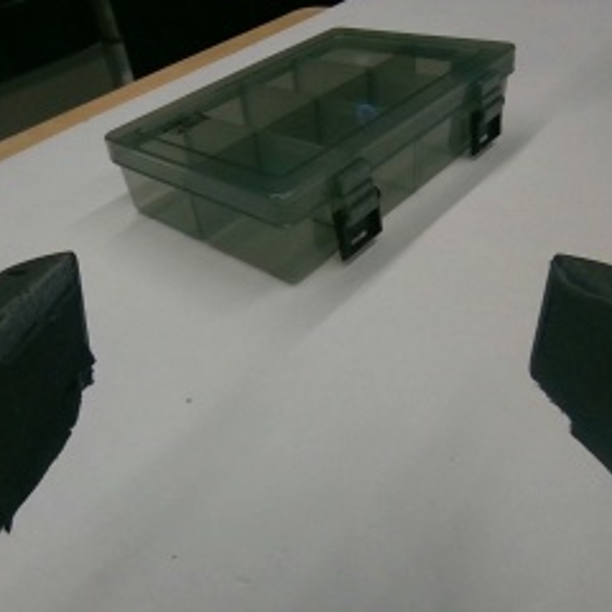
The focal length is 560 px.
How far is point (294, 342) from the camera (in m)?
0.221
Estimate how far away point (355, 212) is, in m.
0.242
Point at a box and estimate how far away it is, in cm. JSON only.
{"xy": [271, 164], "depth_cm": 24.9}
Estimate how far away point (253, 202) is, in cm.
22.9
